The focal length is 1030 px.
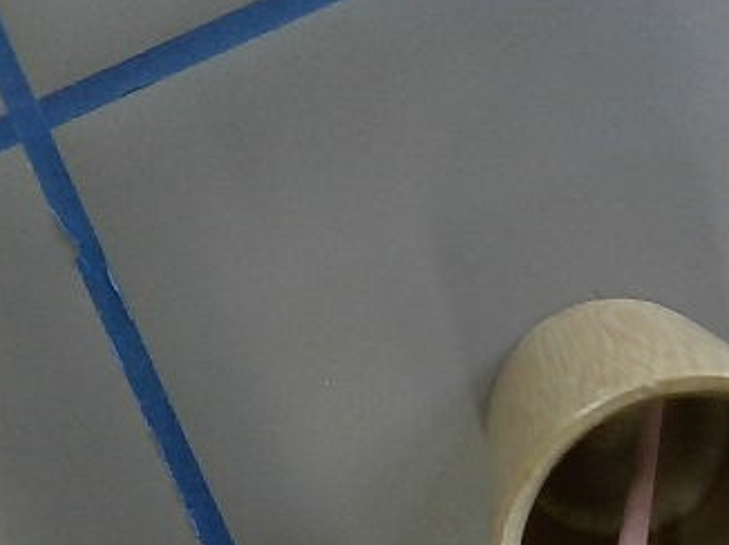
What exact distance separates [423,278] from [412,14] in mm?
81

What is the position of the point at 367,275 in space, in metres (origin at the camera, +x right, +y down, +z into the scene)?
(0.001, 0.001, 0.328)

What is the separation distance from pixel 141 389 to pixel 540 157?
0.148 metres

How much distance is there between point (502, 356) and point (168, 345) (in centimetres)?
10.7

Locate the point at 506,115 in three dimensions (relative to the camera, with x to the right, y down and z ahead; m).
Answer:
(0.044, -0.049, 0.320)

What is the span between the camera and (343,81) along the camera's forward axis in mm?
325

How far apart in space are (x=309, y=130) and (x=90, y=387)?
11.0 centimetres

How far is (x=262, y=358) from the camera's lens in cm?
33.4

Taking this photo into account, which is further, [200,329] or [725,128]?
[200,329]

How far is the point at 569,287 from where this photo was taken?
1.050 ft

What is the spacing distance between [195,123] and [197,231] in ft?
0.110

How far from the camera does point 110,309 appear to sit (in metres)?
0.339

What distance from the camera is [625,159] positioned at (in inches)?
12.45

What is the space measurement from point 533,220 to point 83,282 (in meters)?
0.145

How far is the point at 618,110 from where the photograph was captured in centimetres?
31.5

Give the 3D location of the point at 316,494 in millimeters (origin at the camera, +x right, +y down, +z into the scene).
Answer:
(-16, 73, 335)

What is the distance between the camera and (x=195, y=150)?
332 mm

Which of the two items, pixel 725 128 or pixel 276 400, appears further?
pixel 276 400

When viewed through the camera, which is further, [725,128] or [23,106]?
[23,106]

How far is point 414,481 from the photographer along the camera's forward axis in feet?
1.086

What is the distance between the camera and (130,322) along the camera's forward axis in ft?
1.112
